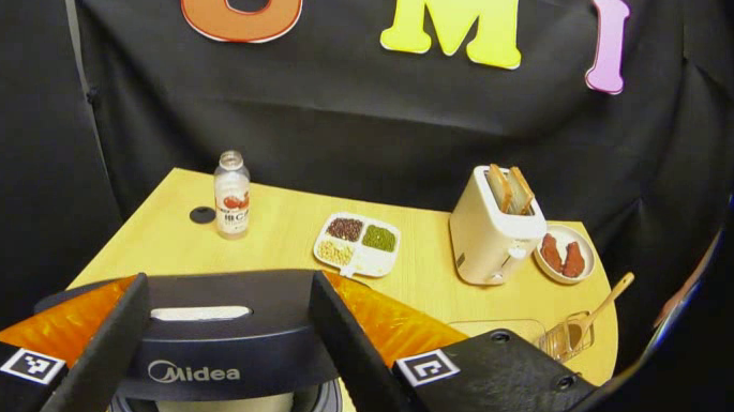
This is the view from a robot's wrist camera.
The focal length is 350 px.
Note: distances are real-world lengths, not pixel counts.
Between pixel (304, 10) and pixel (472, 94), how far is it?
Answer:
424 millimetres
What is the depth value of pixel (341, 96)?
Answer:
699 millimetres
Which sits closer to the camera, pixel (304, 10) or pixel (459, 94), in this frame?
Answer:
Pixel (304, 10)
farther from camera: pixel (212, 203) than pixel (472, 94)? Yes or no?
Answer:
No
